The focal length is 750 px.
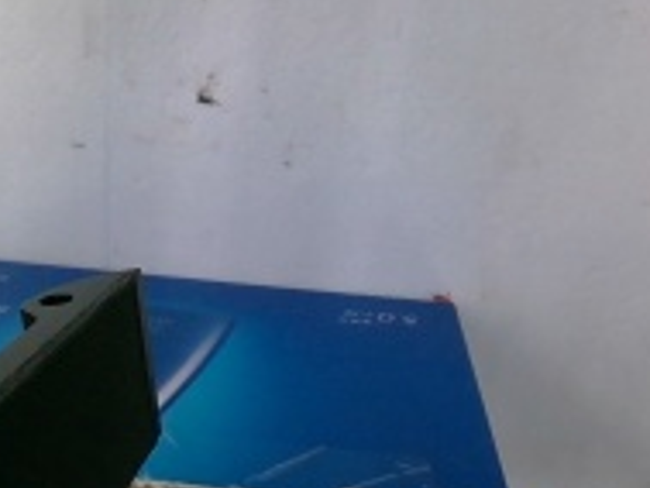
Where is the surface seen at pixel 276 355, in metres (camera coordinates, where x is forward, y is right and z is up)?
(0.267, -0.016, -0.040)

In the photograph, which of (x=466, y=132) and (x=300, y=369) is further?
(x=466, y=132)

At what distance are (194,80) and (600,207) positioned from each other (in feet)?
0.61

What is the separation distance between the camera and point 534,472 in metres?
0.37

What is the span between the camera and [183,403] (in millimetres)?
226

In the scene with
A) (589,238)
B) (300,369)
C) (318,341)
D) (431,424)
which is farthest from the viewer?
(589,238)

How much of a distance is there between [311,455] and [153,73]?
0.19 m

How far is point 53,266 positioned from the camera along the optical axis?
34.7 centimetres

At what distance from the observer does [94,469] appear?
0.292ft

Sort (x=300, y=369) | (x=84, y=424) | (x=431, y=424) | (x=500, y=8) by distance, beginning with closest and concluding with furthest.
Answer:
(x=84, y=424) < (x=431, y=424) < (x=300, y=369) < (x=500, y=8)

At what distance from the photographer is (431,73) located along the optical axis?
0.32 metres

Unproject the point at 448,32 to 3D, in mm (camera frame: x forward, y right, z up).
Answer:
(313, 53, 88)

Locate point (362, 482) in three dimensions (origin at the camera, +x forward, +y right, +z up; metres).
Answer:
(0.190, 0.010, -0.062)

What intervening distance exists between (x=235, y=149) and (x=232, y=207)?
0.03 meters

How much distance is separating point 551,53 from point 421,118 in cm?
6.2

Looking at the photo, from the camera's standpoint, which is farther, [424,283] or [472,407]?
[424,283]

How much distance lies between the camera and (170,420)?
21.5cm

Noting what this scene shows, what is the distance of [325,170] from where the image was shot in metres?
0.33

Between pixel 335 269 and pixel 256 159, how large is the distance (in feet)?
0.20

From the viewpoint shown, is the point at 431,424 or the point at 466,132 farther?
the point at 466,132

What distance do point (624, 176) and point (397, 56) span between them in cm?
11.4

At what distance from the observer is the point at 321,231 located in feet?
1.11

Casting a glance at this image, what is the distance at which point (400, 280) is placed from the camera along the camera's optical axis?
343 millimetres
